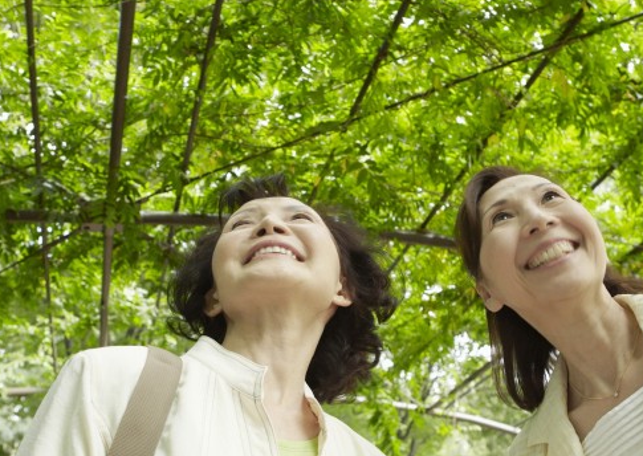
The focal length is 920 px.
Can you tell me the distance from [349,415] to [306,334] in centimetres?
526

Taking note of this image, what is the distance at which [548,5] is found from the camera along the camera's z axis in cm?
249

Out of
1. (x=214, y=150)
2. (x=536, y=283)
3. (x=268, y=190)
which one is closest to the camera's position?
(x=536, y=283)

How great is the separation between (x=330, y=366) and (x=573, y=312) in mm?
602

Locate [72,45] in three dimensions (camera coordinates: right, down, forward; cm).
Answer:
(-92, -67, 341)

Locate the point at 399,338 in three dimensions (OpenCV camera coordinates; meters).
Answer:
(0.38, 0.54, 4.46)

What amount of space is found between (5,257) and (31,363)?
388cm

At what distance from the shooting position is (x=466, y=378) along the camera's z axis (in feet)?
19.1

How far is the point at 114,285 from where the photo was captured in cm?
481

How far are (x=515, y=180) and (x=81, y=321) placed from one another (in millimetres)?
3796

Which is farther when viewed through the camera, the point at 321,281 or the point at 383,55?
the point at 383,55

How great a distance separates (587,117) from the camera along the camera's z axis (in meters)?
3.11

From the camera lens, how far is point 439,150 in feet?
10.5

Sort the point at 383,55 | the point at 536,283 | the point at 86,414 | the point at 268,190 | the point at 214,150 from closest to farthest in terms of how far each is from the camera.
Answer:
the point at 86,414, the point at 536,283, the point at 268,190, the point at 383,55, the point at 214,150

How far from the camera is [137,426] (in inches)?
53.1

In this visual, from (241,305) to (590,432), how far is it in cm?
65

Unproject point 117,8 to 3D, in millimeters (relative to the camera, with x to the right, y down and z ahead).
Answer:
(-703, -755, 3189)

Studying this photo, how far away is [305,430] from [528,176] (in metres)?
0.66

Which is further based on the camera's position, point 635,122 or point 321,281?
point 635,122

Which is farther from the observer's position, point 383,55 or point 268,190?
point 383,55

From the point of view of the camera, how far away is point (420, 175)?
3411mm

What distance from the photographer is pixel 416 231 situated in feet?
11.5

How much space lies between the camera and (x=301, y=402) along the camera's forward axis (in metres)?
1.70
